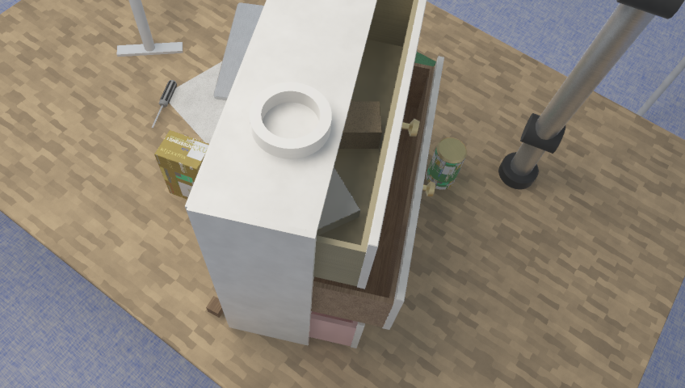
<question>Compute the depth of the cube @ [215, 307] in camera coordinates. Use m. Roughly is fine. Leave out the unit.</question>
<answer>1.1</answer>
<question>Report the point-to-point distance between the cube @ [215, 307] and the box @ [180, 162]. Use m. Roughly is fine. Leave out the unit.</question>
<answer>0.3</answer>
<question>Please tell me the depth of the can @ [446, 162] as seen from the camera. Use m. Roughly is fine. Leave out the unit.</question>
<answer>1.2</answer>
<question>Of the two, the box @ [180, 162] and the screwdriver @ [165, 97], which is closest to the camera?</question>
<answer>box</answer>
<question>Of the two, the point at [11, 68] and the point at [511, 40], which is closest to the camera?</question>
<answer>point at [11, 68]</answer>
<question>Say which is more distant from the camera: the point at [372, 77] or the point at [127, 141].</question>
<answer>point at [127, 141]</answer>
